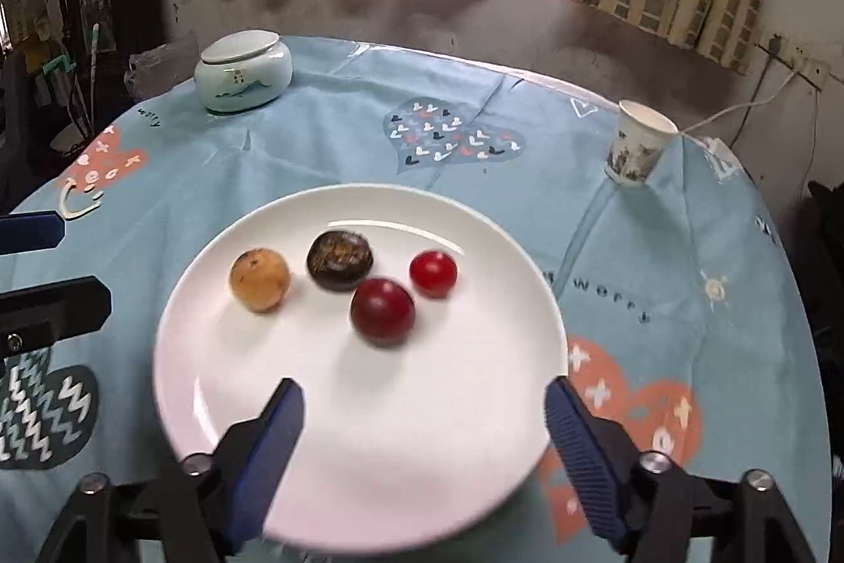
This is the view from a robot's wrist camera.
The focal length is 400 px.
Q: Edge to edge, how wide is the dark fruit at pixel (340, 259) (cm)? Answer in JSON.
A: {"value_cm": 4.5}
Q: Which is closer to where the photo was taken from, the small red tomato at pixel (433, 270) or the white oval plate? Answer in JSON.
A: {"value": "white oval plate"}
Q: Estimate how far the dark fruit at pixel (340, 259) lies from the white oval plate at pixel (419, 434) in the physical scene. [cm] Answer in JSON.
A: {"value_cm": 12.4}
Q: Where along the depth axis is the paper cup, counting from the camera (cm)? Answer in JSON.
A: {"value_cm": 34.6}
